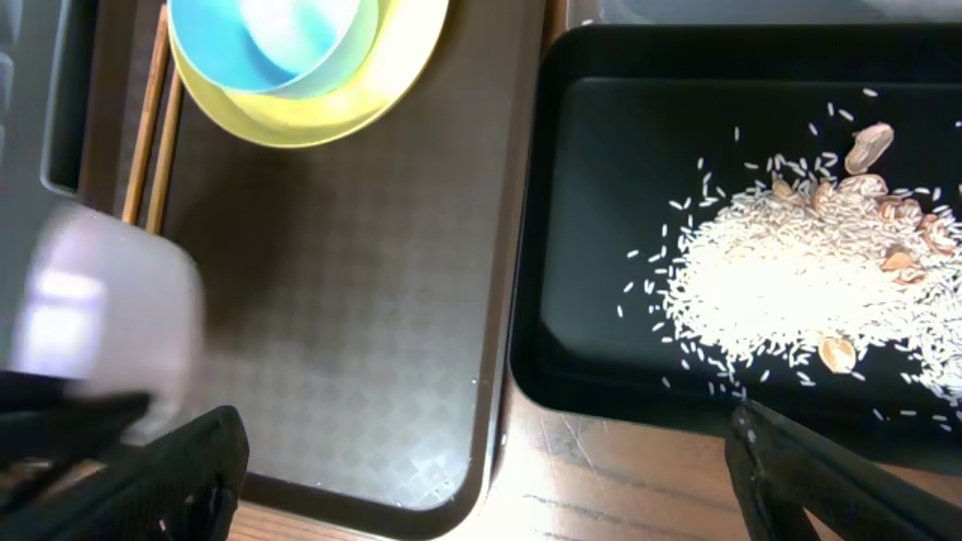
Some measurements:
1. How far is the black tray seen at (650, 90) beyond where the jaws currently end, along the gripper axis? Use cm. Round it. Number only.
21
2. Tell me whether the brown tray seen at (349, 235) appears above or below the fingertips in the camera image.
Above
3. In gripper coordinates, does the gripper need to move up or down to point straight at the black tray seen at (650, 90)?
up
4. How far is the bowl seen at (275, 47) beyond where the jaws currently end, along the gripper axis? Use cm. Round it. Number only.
26
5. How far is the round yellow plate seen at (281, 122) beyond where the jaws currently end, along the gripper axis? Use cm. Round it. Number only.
24
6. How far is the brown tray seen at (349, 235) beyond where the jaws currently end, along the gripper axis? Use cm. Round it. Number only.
21
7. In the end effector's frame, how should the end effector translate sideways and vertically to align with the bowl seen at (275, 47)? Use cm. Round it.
left 13 / up 7
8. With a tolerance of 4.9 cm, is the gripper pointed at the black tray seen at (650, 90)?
No
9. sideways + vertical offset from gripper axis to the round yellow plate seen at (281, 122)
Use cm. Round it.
left 12 / up 3
